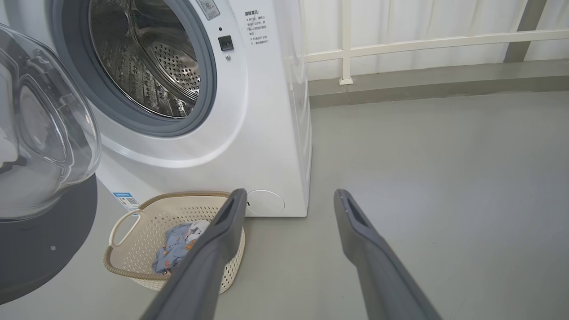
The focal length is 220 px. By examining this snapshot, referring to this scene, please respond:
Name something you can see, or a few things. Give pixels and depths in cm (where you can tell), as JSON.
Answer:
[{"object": "white railing", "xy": [346, 44], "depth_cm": 98.7}, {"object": "white washing machine", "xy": [261, 111], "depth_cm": 40.6}, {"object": "blue printed clothes", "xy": [175, 245], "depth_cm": 50.7}, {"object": "cream basket", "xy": [126, 264]}]

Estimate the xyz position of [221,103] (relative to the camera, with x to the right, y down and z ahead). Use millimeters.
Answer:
(-120, -107, 420)

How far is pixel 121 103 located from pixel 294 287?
540mm

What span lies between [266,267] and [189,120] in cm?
36.5

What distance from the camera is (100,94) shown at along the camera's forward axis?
1.452ft

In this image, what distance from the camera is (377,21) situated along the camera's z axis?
95.1 centimetres

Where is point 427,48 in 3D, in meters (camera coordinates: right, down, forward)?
(0.630, -0.493, 0.958)

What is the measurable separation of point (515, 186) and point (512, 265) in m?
0.26

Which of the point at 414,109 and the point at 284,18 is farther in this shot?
the point at 414,109

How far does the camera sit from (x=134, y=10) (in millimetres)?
477

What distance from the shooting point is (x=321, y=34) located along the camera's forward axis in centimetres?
101.1

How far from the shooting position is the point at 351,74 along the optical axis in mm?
1149

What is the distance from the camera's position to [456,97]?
1016 millimetres

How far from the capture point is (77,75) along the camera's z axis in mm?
408

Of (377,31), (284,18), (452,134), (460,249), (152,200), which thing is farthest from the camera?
(377,31)

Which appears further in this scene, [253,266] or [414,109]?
[414,109]

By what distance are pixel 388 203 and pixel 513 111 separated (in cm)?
76.3

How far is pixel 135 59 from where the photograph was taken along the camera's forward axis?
496 millimetres
